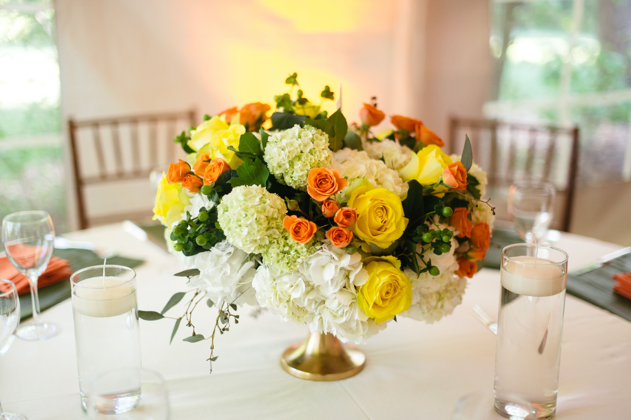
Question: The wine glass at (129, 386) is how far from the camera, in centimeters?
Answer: 95.9 cm

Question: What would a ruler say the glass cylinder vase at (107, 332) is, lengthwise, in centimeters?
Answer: 16.7 cm

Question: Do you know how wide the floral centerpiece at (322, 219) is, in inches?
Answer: 15.3 in

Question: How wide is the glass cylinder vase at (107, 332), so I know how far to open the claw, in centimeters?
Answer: 7.2 cm

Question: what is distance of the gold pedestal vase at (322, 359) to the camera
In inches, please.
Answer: 42.1 in

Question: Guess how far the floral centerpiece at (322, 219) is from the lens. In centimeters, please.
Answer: 94.4 cm

